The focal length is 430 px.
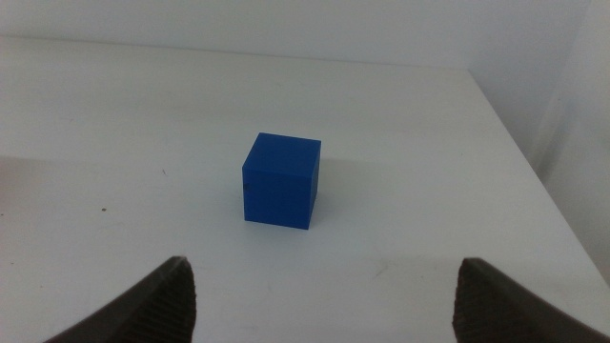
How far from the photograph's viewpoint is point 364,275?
28.8cm

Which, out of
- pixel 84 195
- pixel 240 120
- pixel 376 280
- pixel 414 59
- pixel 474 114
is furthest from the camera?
pixel 414 59

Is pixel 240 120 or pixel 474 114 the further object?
pixel 474 114

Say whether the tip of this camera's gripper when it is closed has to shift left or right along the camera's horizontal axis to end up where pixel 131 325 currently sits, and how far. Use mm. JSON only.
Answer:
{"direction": "left", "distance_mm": 39}

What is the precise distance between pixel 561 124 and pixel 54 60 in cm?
69.1

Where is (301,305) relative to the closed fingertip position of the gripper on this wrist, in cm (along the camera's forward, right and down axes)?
(14.8, -0.5, 4.9)

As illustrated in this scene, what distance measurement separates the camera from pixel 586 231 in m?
0.53

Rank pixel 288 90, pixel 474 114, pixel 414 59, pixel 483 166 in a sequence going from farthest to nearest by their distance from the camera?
1. pixel 414 59
2. pixel 288 90
3. pixel 474 114
4. pixel 483 166

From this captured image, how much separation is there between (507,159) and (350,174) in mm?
160

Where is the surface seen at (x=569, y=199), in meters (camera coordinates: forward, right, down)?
(0.569, 0.356, 0.034)

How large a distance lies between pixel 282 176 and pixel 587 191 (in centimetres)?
43.9

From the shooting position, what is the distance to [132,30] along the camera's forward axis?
2.015 feet

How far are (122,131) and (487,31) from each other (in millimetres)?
478

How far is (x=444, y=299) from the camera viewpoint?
0.28 m

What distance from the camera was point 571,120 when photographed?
0.58 meters

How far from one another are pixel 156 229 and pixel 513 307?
0.27 metres

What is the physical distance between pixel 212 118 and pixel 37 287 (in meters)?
0.24

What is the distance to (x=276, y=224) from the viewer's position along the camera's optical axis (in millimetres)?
325

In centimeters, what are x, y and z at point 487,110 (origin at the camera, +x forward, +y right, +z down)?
(51.1, 22.3, -7.5)

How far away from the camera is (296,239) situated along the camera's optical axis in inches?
12.39

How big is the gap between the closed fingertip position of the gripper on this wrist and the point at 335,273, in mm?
174

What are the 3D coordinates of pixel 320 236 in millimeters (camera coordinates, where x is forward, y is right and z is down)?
(319, 16, 47)

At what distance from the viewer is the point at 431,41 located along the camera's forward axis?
0.59 metres

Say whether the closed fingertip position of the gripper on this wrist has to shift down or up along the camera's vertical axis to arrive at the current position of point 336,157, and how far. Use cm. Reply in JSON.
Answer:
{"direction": "up", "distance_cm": 4.7}

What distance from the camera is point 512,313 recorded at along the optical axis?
8.8cm

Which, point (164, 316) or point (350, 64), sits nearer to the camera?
point (164, 316)
